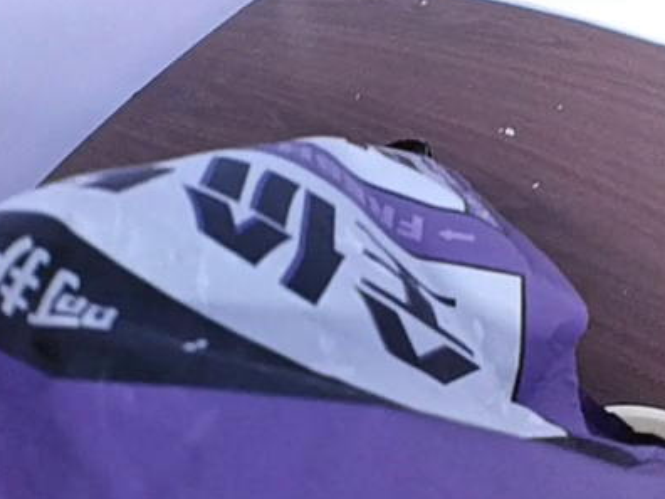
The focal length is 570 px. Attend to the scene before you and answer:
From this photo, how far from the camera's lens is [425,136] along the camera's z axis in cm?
40.0

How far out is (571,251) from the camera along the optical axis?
0.315 meters

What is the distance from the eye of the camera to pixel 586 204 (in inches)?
13.09

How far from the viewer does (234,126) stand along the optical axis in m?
0.462

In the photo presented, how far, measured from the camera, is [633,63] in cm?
40.8

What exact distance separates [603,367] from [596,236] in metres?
0.087

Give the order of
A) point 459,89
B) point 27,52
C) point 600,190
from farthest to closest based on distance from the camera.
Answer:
point 27,52 > point 459,89 > point 600,190

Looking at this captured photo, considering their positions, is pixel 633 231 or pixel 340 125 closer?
pixel 633 231

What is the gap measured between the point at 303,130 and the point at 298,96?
4.8 centimetres

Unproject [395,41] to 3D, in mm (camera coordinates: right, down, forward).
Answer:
(55, -188, 489)

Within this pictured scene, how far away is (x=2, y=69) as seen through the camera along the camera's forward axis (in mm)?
478

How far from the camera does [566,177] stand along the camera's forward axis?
1.144ft

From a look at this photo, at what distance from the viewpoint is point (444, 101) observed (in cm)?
42.1

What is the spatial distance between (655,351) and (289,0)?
1.677 ft

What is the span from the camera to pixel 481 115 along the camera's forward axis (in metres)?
0.403

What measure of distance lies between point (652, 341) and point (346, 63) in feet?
1.116

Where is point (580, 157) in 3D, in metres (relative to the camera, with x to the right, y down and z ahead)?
(0.166, -0.065, 0.357)

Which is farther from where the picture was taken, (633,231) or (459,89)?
(459,89)

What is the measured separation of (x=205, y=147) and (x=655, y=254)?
34.2cm

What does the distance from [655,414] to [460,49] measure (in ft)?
1.164

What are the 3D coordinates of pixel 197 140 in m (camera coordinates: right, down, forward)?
(-0.113, -0.092, 0.463)

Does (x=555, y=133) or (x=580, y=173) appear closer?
(x=580, y=173)

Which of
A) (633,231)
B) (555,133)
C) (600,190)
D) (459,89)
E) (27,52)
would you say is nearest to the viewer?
(633,231)
